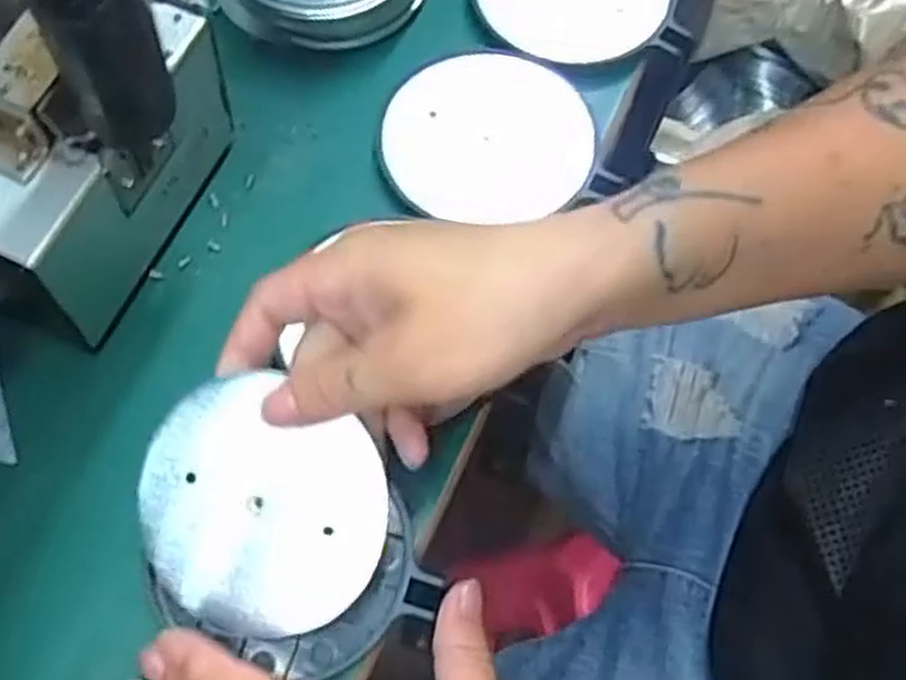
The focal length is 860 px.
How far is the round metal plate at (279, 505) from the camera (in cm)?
31.2
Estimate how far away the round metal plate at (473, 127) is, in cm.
40.0
